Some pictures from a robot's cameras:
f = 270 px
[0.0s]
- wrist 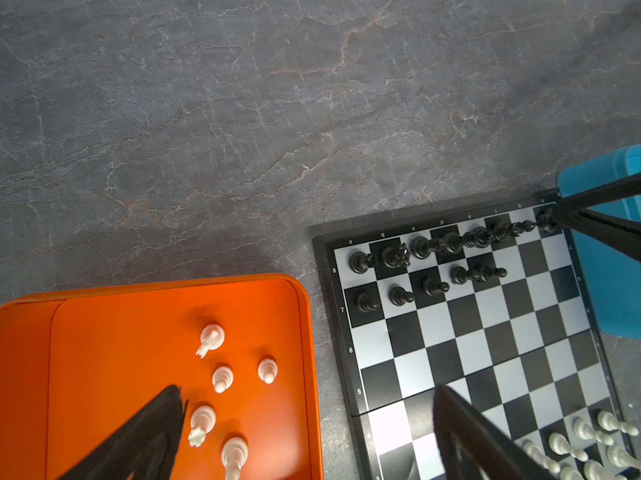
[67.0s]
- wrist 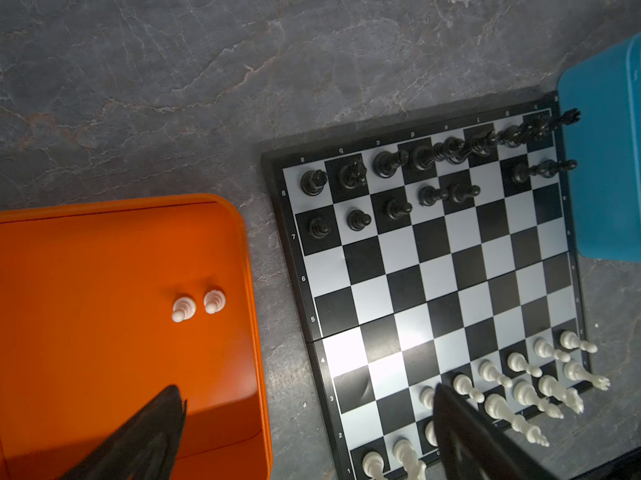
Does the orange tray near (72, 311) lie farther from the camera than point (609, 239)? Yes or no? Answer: no
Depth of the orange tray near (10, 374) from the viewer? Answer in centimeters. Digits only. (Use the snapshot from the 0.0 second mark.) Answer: 15.0
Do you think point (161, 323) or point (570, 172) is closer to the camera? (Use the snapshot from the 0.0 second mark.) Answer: point (161, 323)
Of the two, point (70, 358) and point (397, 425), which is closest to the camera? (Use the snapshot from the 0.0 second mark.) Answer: point (70, 358)
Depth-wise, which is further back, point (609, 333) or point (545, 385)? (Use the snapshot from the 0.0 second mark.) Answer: point (609, 333)
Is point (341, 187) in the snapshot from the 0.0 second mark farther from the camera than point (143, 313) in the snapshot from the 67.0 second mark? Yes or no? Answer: yes
